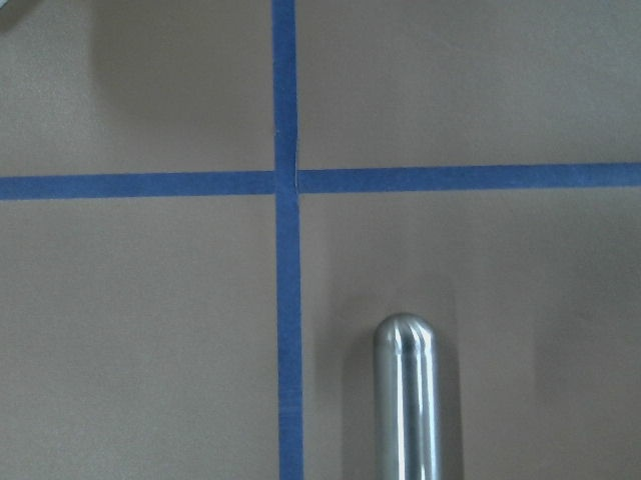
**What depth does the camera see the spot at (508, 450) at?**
18.9 cm

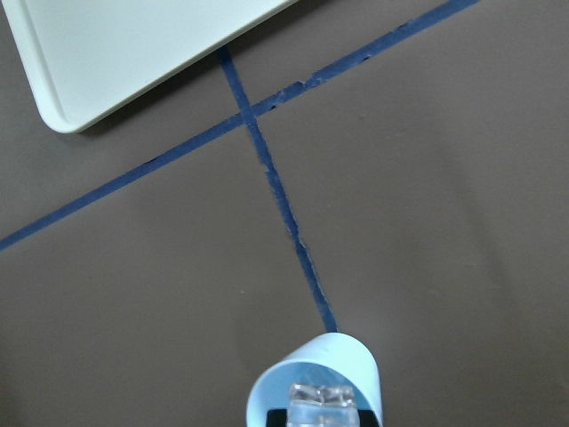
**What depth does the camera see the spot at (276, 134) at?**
31.5 cm

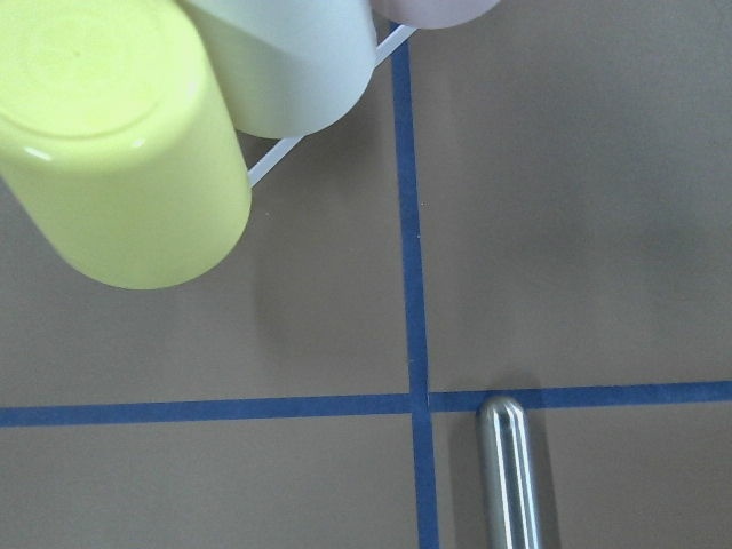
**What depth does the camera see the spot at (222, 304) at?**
27.6 cm

